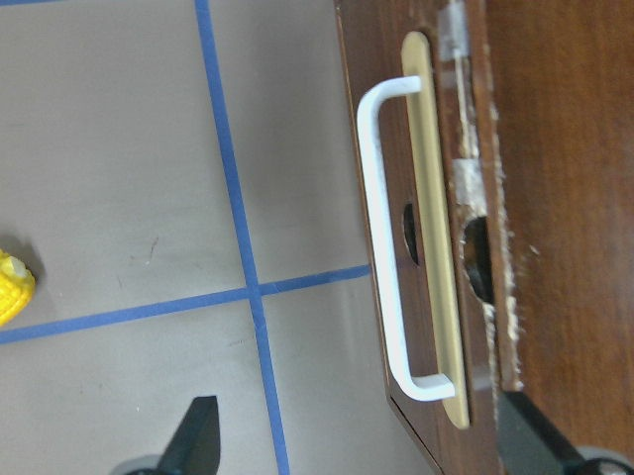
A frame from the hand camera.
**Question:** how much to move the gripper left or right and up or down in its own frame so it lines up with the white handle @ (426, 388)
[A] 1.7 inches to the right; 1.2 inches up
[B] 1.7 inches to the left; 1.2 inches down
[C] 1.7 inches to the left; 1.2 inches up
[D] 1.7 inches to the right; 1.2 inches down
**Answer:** [D]

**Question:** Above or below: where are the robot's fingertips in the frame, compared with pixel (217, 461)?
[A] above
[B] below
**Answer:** [A]

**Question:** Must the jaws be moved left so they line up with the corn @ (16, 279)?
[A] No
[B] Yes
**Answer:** [B]

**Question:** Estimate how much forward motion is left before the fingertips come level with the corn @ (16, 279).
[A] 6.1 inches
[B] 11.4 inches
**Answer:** [A]

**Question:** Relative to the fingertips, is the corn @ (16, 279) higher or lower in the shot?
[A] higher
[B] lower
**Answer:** [A]

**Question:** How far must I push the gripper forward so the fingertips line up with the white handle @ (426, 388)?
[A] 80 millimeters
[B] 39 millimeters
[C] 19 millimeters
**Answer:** [A]

